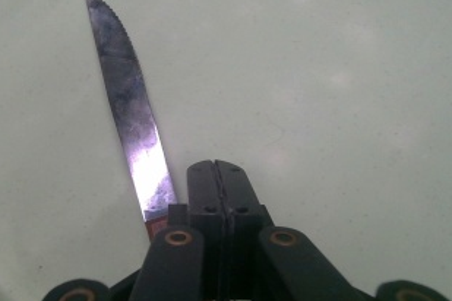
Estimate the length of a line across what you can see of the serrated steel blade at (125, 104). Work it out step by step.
Physical size ≈ 1.5 cm
Edges: (111, 109), (147, 99)
Size in pixels = √((147 − 111)² + (109 − 99)²) = 37 px
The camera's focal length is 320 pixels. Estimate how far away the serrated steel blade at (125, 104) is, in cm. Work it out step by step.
Depth = focal length × physical size / size in pixels = 320 × 1.5 / 37 = 13.0 cm
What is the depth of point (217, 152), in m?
0.122
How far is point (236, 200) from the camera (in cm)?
8.0
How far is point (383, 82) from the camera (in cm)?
13.1
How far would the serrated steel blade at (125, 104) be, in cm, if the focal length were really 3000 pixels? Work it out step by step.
Depth = focal length × physical size / size in pixels = 3000 × 1.5 / 37 = 121.6 cm
